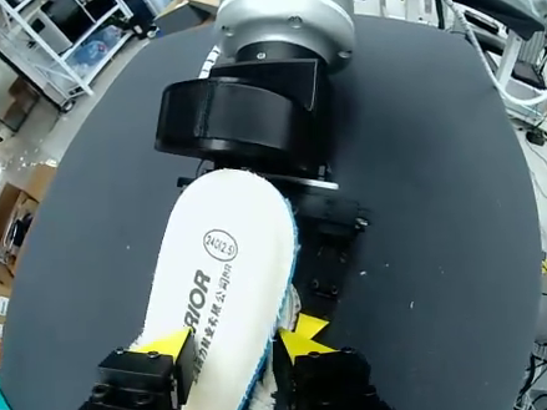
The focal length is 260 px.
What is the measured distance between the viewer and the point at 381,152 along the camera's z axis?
22.6cm

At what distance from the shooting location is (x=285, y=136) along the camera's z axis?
10.0 cm

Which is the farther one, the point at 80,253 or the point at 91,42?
the point at 91,42

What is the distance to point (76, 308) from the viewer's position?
22.1cm

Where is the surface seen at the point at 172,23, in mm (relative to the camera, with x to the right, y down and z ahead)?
(-420, -865, 944)

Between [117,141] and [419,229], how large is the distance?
1.266 feet

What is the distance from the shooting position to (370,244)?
7.58 inches

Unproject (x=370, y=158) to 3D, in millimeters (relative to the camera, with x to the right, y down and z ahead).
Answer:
(88, -43, 225)

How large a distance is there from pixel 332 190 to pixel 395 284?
0.10 metres

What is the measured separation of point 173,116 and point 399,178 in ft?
0.62

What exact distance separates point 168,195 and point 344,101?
211 mm

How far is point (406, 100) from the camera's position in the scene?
249 mm

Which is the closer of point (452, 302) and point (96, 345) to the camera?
point (452, 302)

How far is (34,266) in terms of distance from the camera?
271 millimetres

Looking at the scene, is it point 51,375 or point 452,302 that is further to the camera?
point 51,375

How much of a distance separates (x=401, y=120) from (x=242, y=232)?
223mm

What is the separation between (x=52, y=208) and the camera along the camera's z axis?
312 mm

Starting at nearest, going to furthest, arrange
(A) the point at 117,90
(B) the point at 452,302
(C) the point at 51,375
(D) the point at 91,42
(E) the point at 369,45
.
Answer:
(B) the point at 452,302 → (C) the point at 51,375 → (E) the point at 369,45 → (A) the point at 117,90 → (D) the point at 91,42

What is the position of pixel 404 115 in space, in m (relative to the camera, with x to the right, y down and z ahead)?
(0.138, -0.095, 0.240)

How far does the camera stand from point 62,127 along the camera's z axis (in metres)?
2.06

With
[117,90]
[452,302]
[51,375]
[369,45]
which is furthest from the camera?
[117,90]

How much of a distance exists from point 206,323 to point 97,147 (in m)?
0.37

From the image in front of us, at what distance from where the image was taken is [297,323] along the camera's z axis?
0.15 m
